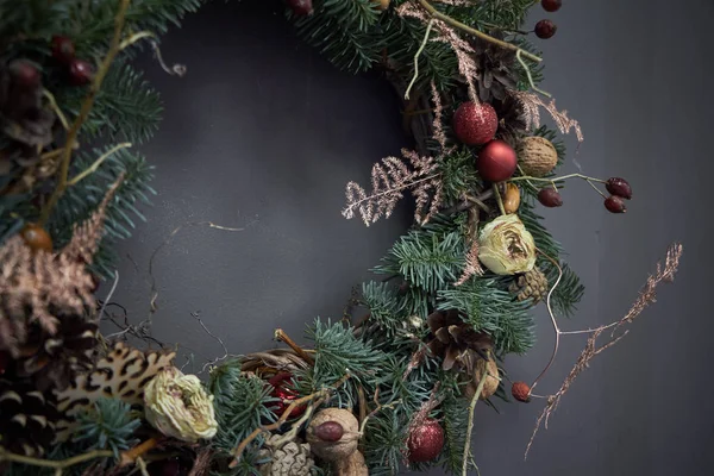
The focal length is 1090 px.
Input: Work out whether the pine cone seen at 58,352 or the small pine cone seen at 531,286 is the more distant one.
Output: The small pine cone.
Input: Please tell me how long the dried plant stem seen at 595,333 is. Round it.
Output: 22 cm.
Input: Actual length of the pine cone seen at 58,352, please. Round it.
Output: 6 cm.
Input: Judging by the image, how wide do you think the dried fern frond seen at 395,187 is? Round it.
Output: 6 cm.
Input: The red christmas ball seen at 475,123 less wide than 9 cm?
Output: Yes.
